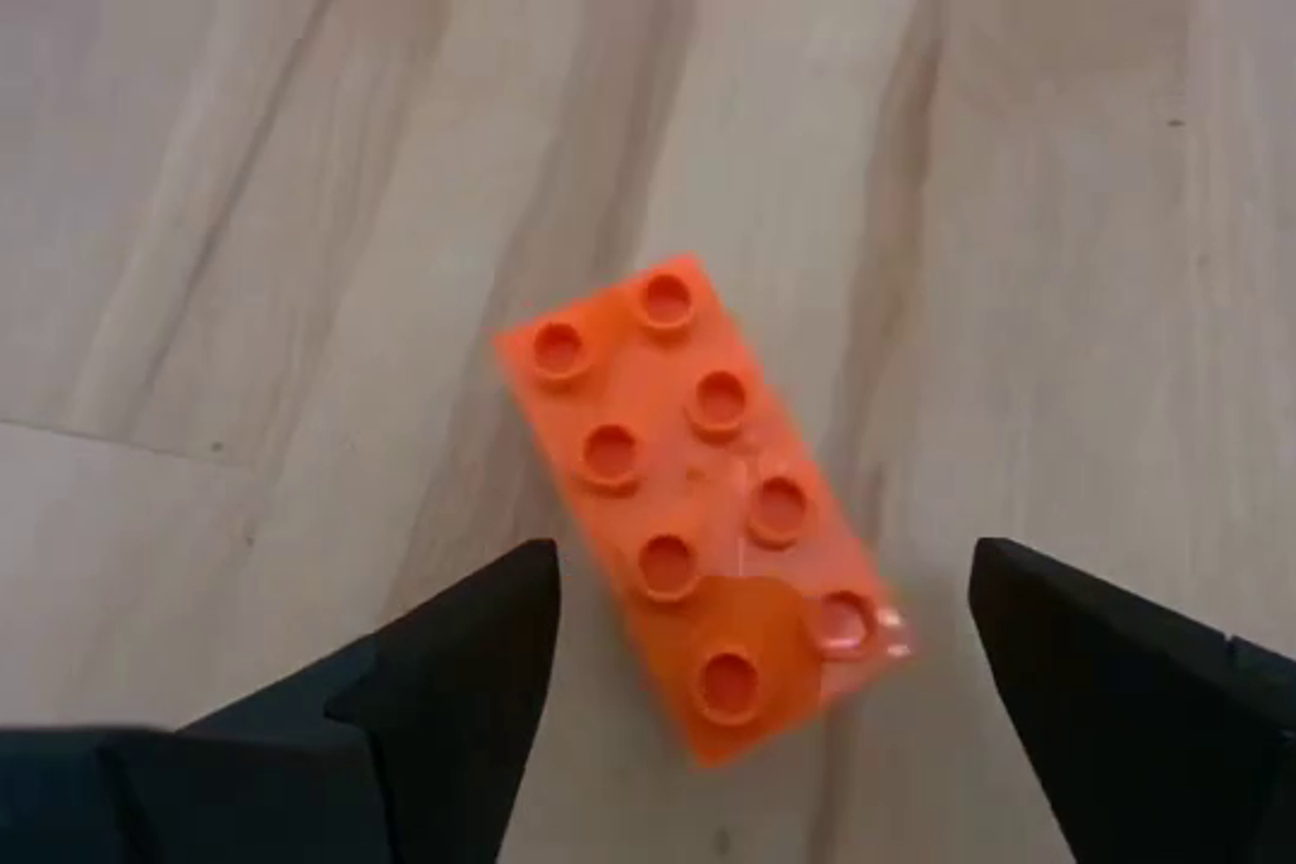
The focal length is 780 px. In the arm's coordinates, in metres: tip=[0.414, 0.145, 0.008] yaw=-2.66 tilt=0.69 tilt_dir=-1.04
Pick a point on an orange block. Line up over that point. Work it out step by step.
Orange block: pixel (752, 596)
Going straight down, the gripper lands at: (766, 566)
Error right in the image ≈ -0.002 m
Error up in the image ≈ -0.006 m
Image right, in the arm's axes = (cos(yaw), sin(yaw)) = (cos(-2.66), sin(-2.66)) = (-0.886, -0.463)
Image up, in the arm's axes = (-sin(yaw), cos(yaw)) = (0.463, -0.886)
Move = error right * image right + error up * image up = -0.002 * (-0.886, -0.463) + (-0.006) * (0.463, -0.886) = (-0.001, 0.006) m
New position = tip + move = (0.414, 0.145) + (-0.001, 0.006) = (0.413, 0.151) m
Length of the move = sqrt((-0.001)^2 + 0.006^2) = 0.006 m
Lined up already (within 0.02 m)? 0.006 < 0.02, so yes
